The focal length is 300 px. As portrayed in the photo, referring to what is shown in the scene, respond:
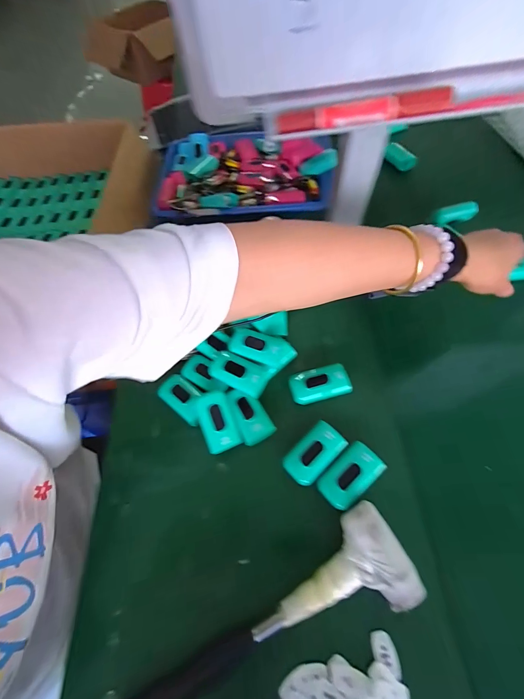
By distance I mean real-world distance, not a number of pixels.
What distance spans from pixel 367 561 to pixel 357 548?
0.037 ft

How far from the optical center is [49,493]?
10.79 inches

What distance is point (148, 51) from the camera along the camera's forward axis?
1.30 m

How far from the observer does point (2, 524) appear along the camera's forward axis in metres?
0.23

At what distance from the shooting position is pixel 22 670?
1.052 feet

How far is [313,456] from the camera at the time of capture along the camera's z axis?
0.32 metres

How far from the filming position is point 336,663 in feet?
0.84

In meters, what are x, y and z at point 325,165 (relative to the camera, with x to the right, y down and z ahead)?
(0.115, -0.332, 0.543)

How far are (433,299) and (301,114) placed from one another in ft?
1.25

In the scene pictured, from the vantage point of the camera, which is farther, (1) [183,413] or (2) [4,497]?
(1) [183,413]

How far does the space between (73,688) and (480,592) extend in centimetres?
45.0

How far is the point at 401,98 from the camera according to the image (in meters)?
0.25

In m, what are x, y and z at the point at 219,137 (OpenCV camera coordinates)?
(-0.090, -0.446, 0.635)

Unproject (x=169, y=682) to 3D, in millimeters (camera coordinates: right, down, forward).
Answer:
(-79, 284, 257)

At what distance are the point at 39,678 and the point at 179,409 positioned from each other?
0.32m

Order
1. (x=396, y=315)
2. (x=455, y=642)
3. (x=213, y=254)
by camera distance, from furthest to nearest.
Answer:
(x=396, y=315) → (x=455, y=642) → (x=213, y=254)

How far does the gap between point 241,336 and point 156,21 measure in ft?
5.36

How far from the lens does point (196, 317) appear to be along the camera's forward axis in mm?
222

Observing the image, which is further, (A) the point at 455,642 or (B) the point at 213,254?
(A) the point at 455,642

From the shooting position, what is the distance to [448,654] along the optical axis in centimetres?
33.1

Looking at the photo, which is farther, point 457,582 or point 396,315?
point 396,315

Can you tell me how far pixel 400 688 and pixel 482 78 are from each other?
0.52 m

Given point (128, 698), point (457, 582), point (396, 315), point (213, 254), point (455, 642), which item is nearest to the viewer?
point (213, 254)
